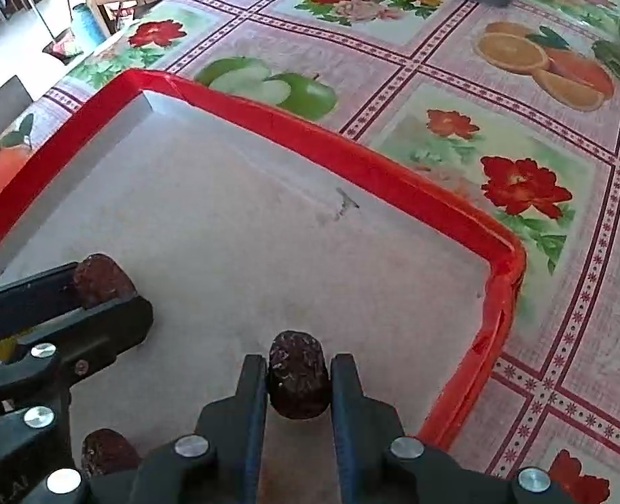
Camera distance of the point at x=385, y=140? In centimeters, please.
18.0 cm
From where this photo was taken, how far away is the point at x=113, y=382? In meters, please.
0.137 m
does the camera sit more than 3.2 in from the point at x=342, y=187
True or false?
True
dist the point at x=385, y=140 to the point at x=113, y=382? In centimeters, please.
15.0 cm
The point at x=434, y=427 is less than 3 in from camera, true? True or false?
False
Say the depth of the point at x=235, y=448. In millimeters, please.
77 mm
